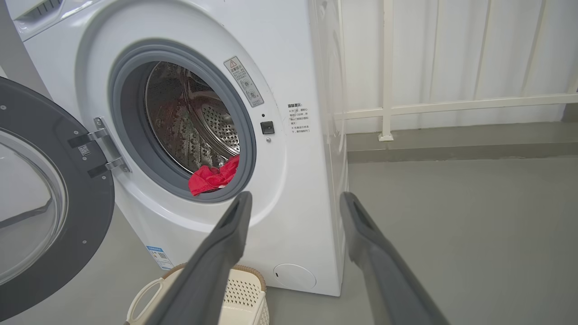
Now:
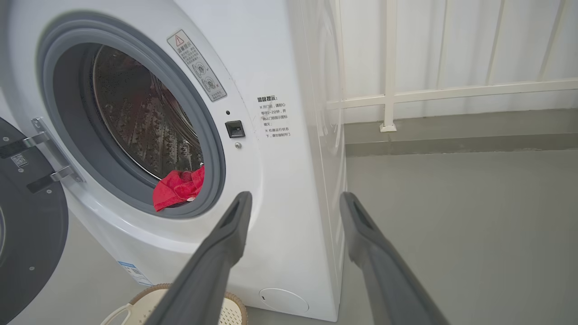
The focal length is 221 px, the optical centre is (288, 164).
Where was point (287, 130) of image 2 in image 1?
[307, 127]
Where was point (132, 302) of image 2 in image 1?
[163, 277]
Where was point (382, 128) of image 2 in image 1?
[380, 137]
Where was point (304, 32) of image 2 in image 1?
[321, 61]
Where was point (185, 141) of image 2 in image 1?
[206, 144]
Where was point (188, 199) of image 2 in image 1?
[219, 187]
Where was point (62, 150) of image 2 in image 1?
[116, 144]
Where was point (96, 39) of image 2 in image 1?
[167, 59]
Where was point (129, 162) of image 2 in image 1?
[167, 157]
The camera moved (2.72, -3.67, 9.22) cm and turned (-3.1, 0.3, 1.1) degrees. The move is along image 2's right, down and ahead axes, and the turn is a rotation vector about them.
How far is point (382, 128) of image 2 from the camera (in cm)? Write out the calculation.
Match in image 1: (380, 137)
Lens distortion: small
Without the rotation = (380, 137) rotated by (3.1, -0.3, -1.1) degrees = (379, 123)
Shift in y = 123 − 128 = -5 px, too small to triangulate
Depth by eye ≈ 99.0 cm
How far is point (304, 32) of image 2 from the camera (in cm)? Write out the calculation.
Match in image 1: (321, 61)
Lens distortion: small
Without the rotation = (321, 61) rotated by (3.1, -0.3, -1.1) degrees = (319, 46)
Shift in x = 319 − 304 = 15 px
Pixels from centre = 319 − 288 = 31 px
Depth = (focal length × move right − pixels from centre × move ahead) / shift = (221 × 2.72 − 31 × 9.22) / 15 = (601.12 − 285.82) / 15 = 315.3 / 15 = 21.0 cm
